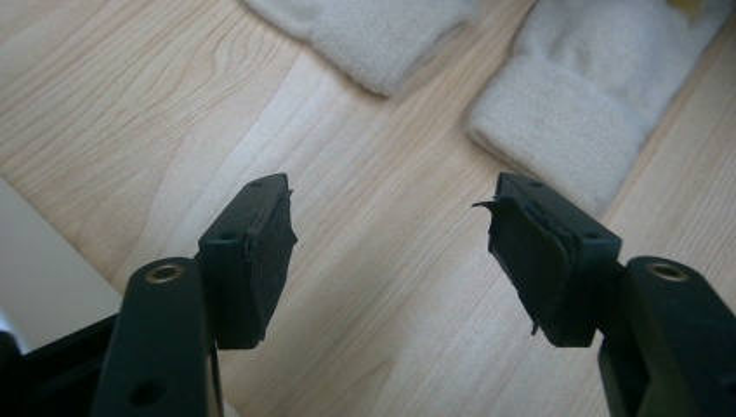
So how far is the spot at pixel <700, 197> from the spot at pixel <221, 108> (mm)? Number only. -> 241
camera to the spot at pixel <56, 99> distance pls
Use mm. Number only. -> 173
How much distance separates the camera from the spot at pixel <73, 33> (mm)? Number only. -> 184
